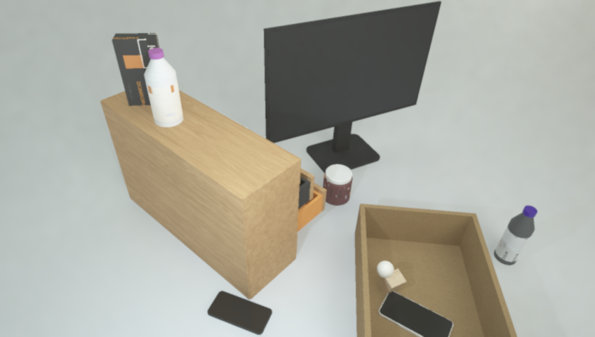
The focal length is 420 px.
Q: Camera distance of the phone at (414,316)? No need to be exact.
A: Its depth is about 965 millimetres.
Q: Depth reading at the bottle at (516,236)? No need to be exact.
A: Roughly 1040 millimetres from the viewpoint.
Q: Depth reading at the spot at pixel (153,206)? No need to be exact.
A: 1142 millimetres from the camera.
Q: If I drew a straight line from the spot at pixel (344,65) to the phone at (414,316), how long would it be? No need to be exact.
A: roughly 705 millimetres
